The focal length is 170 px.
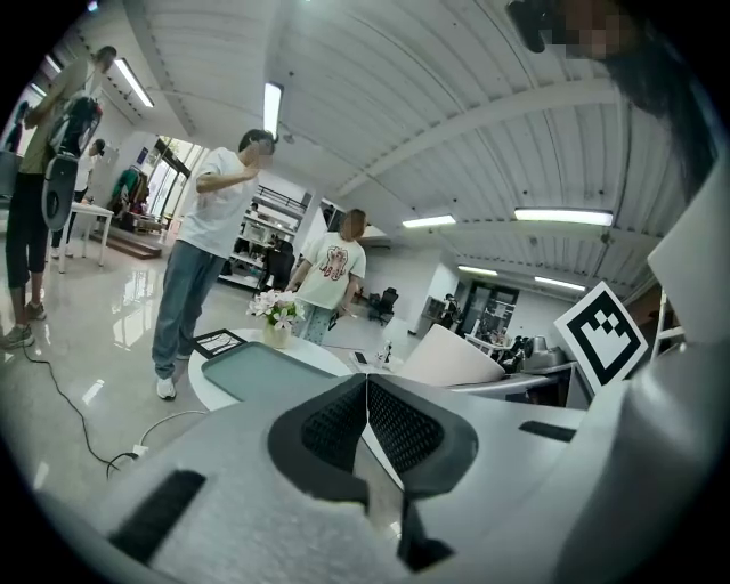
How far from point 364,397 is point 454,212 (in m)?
3.72

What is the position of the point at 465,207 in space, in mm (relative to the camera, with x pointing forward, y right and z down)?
(2650, 1797, -1508)

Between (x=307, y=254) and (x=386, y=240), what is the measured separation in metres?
4.49

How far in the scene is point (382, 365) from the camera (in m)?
1.16

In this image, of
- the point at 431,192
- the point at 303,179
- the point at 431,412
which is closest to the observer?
the point at 431,412

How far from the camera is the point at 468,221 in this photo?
305.9 cm

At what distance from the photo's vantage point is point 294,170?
3277 millimetres

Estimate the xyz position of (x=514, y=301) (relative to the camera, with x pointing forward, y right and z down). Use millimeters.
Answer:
(4298, 4572, 321)

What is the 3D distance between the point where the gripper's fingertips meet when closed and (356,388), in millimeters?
21

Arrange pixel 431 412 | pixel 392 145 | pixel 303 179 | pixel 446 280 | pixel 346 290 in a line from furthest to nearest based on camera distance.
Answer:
1. pixel 446 280
2. pixel 303 179
3. pixel 392 145
4. pixel 346 290
5. pixel 431 412

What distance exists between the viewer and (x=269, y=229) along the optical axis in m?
3.05

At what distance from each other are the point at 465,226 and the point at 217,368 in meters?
4.00

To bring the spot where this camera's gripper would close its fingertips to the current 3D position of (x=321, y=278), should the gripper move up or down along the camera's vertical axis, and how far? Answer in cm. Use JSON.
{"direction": "up", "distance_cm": 14.9}

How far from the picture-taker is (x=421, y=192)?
2773 millimetres

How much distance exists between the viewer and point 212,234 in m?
0.73

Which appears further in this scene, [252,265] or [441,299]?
[441,299]

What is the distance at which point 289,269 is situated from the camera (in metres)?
2.23

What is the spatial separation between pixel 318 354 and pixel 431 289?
14.600 feet

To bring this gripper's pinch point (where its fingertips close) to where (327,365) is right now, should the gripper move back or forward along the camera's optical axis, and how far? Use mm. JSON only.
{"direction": "forward", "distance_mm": 463}

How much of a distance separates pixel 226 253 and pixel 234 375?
874 millimetres

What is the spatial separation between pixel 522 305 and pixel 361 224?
561.9cm

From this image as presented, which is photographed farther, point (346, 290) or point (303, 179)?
point (303, 179)

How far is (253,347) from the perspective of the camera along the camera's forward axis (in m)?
0.48

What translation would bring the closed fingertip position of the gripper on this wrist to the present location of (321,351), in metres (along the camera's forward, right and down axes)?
(0.545, -0.184, 0.189)

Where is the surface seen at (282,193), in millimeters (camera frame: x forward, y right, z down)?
(4047, -2244, -2657)

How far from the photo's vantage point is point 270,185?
381.5cm

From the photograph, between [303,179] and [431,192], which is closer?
[431,192]
